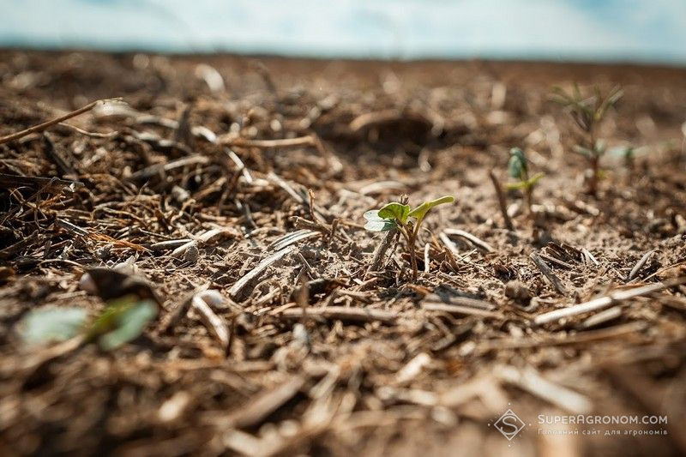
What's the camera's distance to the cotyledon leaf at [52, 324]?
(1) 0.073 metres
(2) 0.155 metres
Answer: 2
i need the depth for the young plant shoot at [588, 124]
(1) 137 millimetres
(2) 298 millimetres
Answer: 2
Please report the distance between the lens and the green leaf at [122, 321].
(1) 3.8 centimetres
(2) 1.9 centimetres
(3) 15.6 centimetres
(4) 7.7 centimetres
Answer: 3
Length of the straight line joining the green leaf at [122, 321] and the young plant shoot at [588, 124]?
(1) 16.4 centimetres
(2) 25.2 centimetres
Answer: 2
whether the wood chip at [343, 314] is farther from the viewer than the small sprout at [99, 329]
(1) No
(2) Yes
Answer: 2
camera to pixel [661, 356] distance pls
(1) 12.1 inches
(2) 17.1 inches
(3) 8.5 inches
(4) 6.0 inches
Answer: 4
